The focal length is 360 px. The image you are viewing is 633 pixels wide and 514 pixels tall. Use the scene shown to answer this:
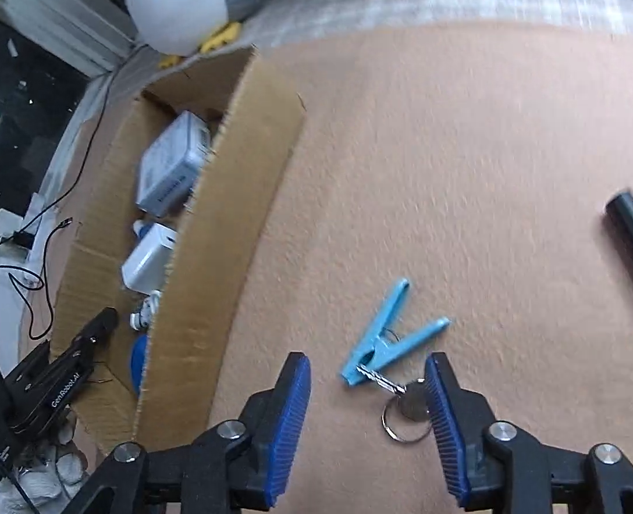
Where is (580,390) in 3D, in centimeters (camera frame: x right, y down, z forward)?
(11.3, 5.8, 11.7)

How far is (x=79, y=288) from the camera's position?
0.271 metres

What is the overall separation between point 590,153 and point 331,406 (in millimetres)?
190

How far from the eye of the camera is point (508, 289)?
0.480 ft

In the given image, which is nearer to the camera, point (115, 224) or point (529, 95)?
point (529, 95)

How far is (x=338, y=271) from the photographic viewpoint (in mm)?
194

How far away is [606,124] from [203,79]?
27.2 centimetres

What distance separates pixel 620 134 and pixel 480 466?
0.181 m

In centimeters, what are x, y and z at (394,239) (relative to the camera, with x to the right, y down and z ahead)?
(4.0, -0.9, 18.3)

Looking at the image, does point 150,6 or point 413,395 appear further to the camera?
point 150,6

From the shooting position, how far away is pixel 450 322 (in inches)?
6.16

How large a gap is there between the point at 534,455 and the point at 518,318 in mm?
95

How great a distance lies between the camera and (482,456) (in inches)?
2.52

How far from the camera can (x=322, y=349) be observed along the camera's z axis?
0.613 ft

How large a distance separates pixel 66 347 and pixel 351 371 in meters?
0.269

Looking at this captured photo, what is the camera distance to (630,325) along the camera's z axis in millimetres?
111

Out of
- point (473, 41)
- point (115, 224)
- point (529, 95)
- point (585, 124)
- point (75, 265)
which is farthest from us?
point (115, 224)

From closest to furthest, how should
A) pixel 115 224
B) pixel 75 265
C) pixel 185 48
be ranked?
1. pixel 75 265
2. pixel 115 224
3. pixel 185 48

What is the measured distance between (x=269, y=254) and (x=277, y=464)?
6.26 inches

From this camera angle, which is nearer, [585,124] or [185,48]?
[585,124]

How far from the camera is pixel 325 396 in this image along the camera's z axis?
0.587ft

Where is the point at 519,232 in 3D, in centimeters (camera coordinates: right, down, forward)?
(9.5, -1.2, 15.0)

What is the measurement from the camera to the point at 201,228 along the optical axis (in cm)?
17.9
